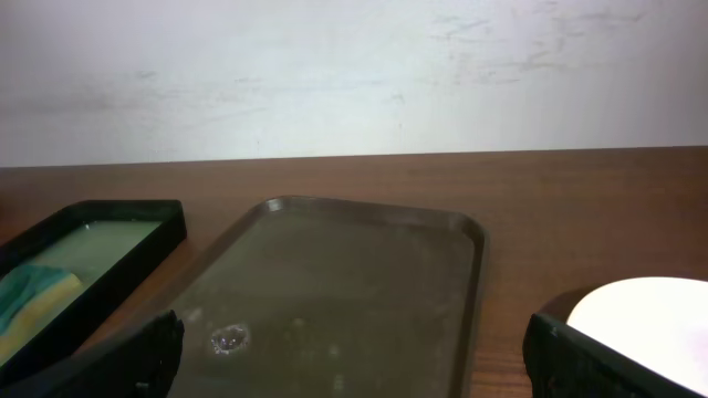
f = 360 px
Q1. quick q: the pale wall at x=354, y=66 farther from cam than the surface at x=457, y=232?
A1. Yes.

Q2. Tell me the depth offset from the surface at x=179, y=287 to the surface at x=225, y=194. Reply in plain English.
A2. Along the viewing axis, the surface at x=225, y=194 lies beyond the surface at x=179, y=287 by 7.3 inches.

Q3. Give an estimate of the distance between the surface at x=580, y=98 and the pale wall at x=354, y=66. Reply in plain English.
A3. Going straight from the surface at x=580, y=98 to the pale wall at x=354, y=66 covers 13.9 inches.

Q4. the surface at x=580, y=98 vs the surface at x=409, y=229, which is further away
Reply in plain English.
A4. Of the two, the surface at x=580, y=98 and the surface at x=409, y=229, the farther is the surface at x=580, y=98.

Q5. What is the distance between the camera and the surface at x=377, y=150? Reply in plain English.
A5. The surface at x=377, y=150 appears at a camera distance of 25.5 inches.

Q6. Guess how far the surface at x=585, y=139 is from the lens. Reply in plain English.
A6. The distance from the camera to the surface at x=585, y=139 is 22.5 inches.

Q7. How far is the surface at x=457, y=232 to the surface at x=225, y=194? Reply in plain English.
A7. The actual distance between the surface at x=457, y=232 and the surface at x=225, y=194 is close to 14.2 inches.

